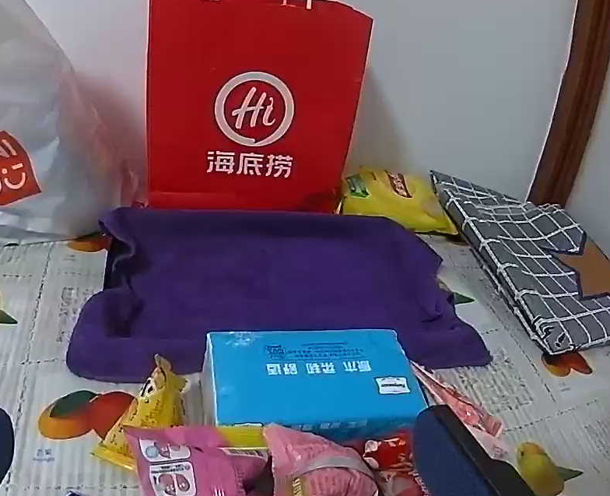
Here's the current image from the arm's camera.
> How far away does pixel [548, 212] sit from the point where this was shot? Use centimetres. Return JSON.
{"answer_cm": 72.9}
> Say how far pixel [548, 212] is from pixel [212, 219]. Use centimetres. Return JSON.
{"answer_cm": 55.4}
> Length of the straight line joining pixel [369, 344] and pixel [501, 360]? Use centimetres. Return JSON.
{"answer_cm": 19.4}
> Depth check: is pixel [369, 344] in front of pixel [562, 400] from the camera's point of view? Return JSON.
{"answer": true}
